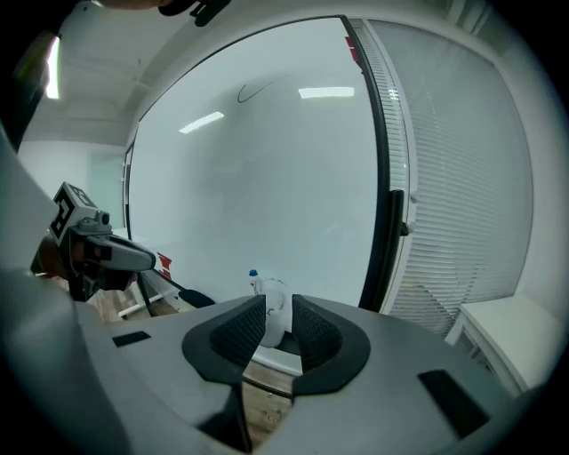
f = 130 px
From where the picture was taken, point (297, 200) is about 0.225 m away.
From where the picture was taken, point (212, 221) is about 0.294 m away.
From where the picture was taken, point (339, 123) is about 0.183 m away.
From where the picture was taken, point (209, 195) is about 0.289 m away.
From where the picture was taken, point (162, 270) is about 0.438 m away.
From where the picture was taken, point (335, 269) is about 0.217 m away.
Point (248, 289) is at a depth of 0.284 m.
